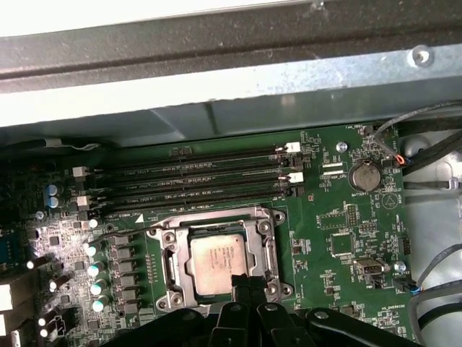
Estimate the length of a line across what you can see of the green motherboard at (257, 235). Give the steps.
Actual span ~ 28.5 cm
Edges: (28, 243), (406, 230)
Span in the image = sqrt((406 - 28)**2 + (243 - 230)**2) = 378 px
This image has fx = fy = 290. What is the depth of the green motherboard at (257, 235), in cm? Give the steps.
Depth = focal length * actual span / span in the image = 290 * 28.5 / 378 = 21.9 cm
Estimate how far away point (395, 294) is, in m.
0.21
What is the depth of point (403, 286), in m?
0.20
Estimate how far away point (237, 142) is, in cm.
21.0
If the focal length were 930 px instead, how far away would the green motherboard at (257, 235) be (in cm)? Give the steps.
Depth = focal length * actual span / span in the image = 930 * 28.5 / 378 = 70.1 cm
